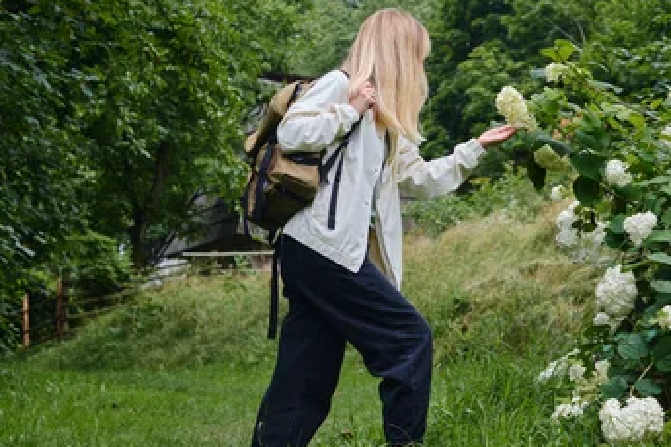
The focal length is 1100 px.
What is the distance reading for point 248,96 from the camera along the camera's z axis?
1129 inches

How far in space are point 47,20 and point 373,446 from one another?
19.0ft

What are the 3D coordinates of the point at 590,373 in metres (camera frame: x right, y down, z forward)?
(1.04, 0.61, 4.59)

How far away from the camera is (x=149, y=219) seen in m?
27.7

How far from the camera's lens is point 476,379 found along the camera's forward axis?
5.22m

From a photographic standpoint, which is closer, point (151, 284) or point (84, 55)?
point (84, 55)

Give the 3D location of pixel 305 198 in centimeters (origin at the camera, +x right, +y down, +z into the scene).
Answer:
(-11, -10, 413)

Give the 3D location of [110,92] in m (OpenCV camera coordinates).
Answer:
(-2.62, -1.52, 12.62)

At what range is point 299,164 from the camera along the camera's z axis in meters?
4.12

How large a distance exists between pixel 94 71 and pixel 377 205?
683 cm

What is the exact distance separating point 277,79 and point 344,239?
30882 mm

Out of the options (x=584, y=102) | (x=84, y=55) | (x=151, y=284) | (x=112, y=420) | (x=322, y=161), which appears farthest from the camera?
(x=151, y=284)

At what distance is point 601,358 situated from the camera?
4607 mm

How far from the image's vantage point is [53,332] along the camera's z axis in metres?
21.5

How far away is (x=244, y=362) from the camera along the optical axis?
1590 cm

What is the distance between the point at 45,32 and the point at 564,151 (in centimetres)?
568

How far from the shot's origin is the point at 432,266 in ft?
49.7

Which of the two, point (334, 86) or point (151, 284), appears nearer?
point (334, 86)

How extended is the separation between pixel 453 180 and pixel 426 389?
90 centimetres

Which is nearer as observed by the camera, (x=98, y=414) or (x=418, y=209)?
(x=98, y=414)

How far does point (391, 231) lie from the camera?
14.3 feet

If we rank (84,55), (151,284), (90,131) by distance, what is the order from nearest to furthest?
(84,55) → (90,131) → (151,284)

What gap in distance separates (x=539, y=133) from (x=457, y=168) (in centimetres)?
39
